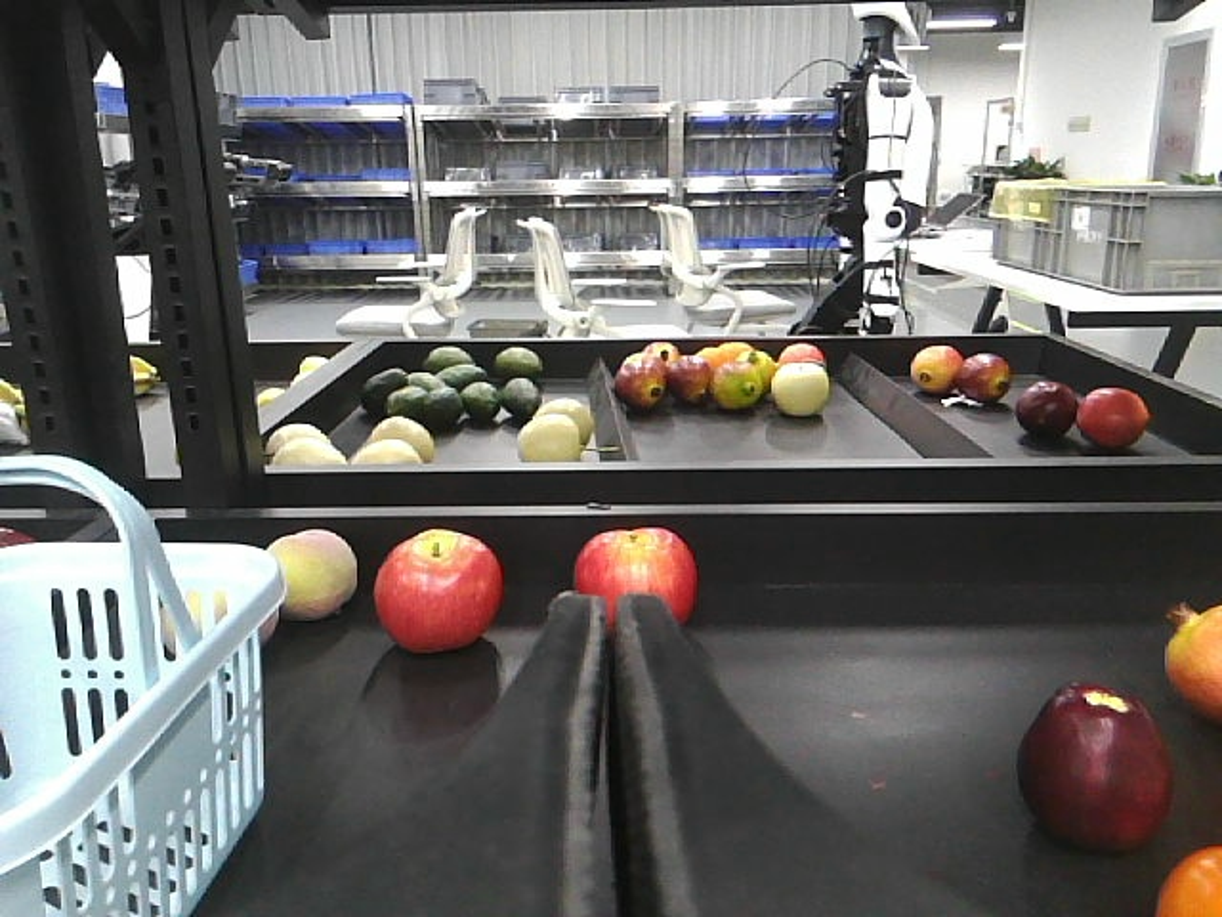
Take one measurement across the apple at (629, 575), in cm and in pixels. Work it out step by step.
Physical size ≈ 9.7 cm
Edge pixels: (575, 575), (697, 575)
Apparent size = 697 - 575 = 122 px
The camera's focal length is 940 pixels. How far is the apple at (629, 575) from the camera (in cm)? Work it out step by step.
Distance from the camera = focal length × physical size / apparent size = 940 × 9.7 / 122 = 74.7 cm
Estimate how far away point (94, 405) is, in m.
0.89
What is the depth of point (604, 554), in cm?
74.3
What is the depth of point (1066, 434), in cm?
129.0
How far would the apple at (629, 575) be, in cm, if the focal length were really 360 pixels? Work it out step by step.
Distance from the camera = focal length × physical size / apparent size = 360 × 9.7 / 122 = 28.6 cm
